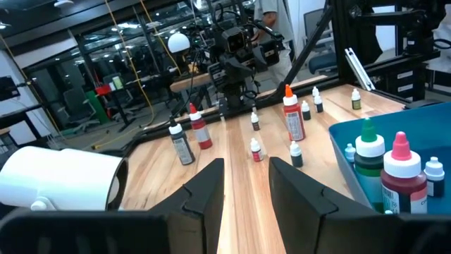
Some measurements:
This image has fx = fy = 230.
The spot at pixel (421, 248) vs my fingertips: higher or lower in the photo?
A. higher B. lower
B
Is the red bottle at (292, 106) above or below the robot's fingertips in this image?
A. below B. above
B
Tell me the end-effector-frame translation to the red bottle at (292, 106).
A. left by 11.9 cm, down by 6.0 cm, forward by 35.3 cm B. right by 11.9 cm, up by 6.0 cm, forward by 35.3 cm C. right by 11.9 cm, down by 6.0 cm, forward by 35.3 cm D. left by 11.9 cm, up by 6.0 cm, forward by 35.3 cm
C
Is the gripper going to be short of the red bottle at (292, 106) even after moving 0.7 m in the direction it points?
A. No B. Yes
A
